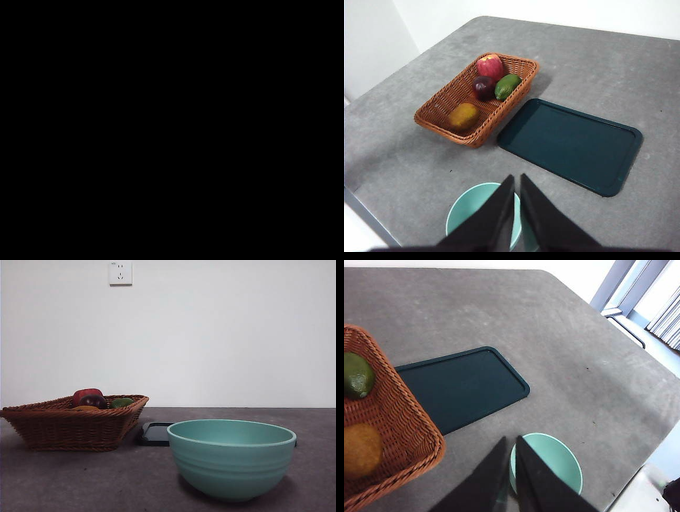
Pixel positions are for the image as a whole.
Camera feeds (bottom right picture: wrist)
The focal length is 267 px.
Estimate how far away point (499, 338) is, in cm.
69.6
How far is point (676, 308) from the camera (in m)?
3.028
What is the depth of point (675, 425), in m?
0.714
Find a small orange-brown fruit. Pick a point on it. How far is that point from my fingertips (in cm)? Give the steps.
Where the fingertips would meet: pixel (515, 444), depth ≈ 12.3 cm
Small orange-brown fruit: pixel (355, 449), depth ≈ 32.2 cm
Ahead = object depth − fingertip depth = 32.2 − 12.3 = 19.9 cm
Right of the fingertips ≈ -18.9 cm
Down from the fingertips ≈ 5.4 cm
Distance = √(ahead² + right² + down²) = √(19.9² + (-18.9)² + 5.4²) = 28.0 cm
